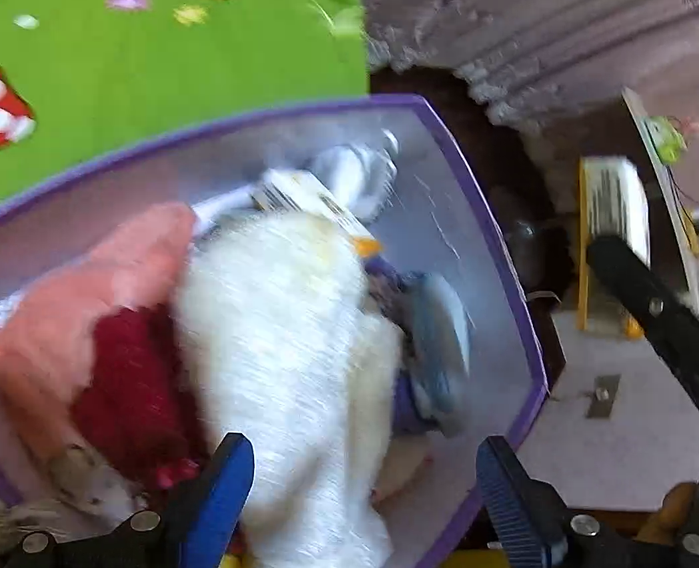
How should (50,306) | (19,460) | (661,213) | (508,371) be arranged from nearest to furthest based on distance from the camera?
(19,460) < (50,306) < (508,371) < (661,213)

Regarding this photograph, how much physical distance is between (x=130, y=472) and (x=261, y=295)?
10.6 cm

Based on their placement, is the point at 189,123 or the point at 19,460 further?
the point at 189,123

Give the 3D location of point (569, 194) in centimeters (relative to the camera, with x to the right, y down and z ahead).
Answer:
(97.9, -42.8, 164.1)

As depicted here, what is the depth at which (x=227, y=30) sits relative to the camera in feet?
0.63

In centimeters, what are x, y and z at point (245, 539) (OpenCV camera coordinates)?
(-5.0, 11.6, 15.9)

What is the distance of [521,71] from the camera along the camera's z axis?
1330mm

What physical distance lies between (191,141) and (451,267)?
8.75 inches

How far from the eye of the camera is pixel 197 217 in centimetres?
23.1

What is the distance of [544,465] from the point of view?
1.08 metres

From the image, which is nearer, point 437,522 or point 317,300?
point 317,300

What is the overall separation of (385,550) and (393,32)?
1107 mm

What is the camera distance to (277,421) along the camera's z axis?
14.8 cm

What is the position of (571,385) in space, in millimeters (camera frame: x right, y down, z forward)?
(862, 373, 1394)

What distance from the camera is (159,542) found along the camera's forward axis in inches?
2.46

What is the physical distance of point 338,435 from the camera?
18.1 cm

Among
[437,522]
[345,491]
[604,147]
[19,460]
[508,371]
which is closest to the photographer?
[19,460]

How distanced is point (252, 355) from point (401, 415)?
0.13 m

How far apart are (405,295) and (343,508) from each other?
0.481 feet

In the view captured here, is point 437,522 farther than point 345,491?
Yes

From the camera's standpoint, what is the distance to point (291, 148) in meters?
0.25

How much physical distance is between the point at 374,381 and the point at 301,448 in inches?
2.67

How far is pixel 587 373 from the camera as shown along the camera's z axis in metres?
1.38
